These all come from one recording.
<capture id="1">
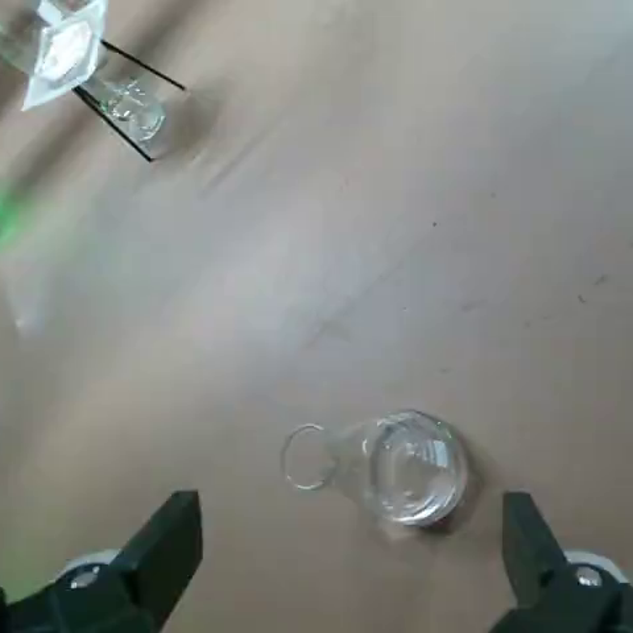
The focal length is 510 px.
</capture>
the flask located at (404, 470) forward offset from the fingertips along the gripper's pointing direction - 23.5 centimeters
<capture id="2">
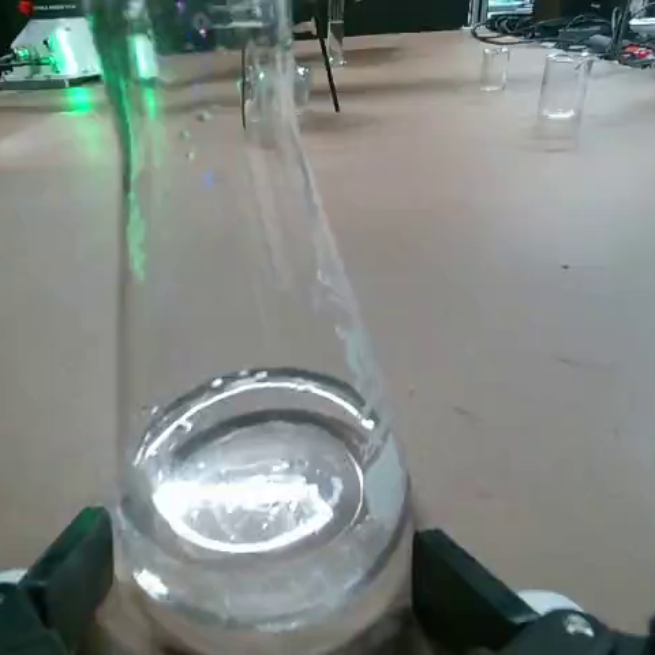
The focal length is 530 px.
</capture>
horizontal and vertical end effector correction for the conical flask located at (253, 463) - 0.6 centimeters left; 1.3 centimeters up
